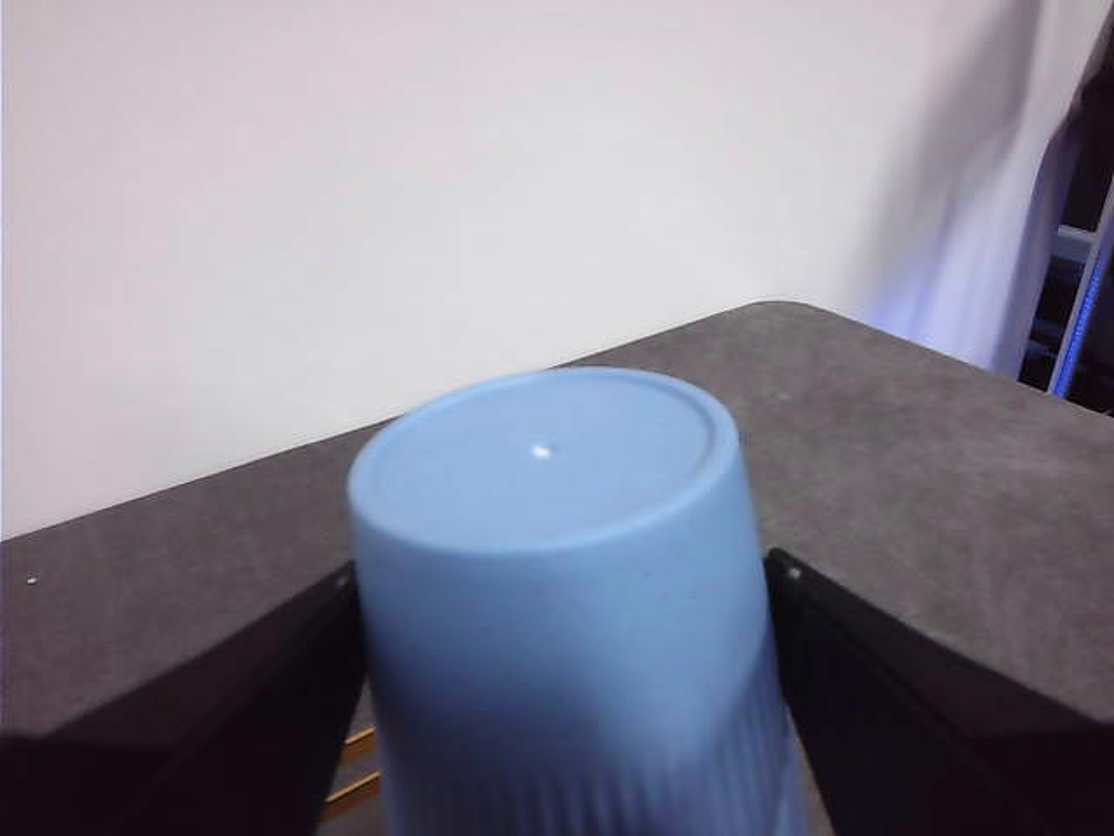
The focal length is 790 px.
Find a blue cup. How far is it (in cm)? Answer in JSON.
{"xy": [575, 666], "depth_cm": 9.4}
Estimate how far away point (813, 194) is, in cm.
81.7
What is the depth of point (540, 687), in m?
0.10
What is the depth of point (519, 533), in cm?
9.3
